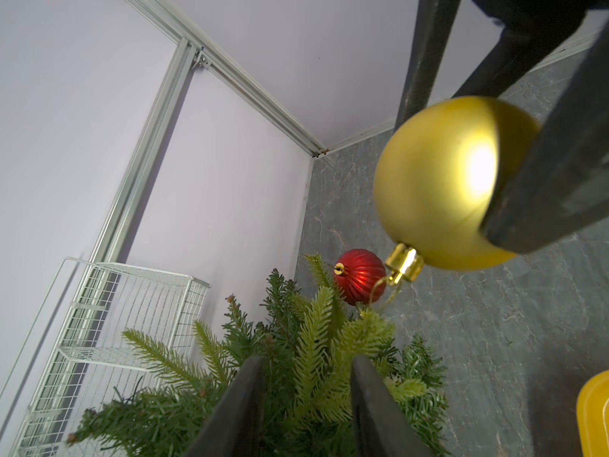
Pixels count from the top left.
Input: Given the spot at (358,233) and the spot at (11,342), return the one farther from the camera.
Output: the spot at (358,233)
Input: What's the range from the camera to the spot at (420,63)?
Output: 9.0 cm
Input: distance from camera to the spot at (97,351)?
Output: 38.3 cm
